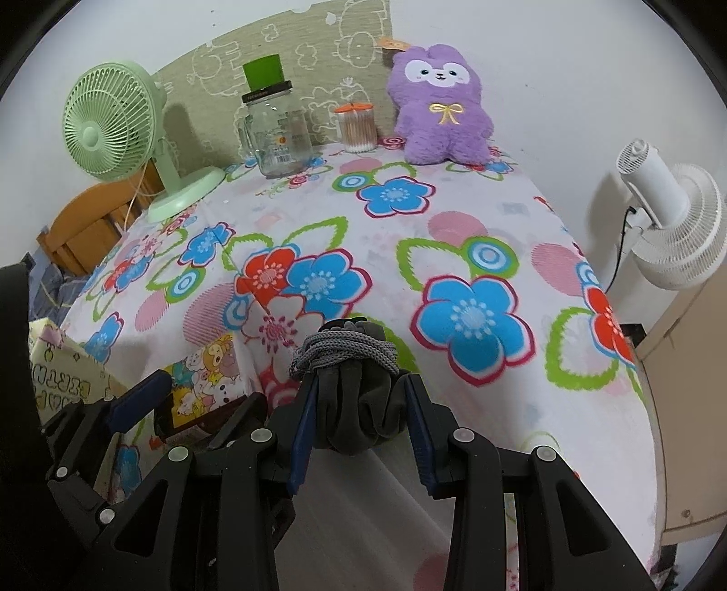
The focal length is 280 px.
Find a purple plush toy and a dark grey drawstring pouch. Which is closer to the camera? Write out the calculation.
Purple plush toy: pixel (435, 91), depth ≈ 26.9 cm
Dark grey drawstring pouch: pixel (362, 405), depth ≈ 10.8 cm
Depths: 10.8 < 26.9
Closer: dark grey drawstring pouch
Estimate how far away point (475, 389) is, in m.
0.140
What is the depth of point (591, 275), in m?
0.177
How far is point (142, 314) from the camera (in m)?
0.226
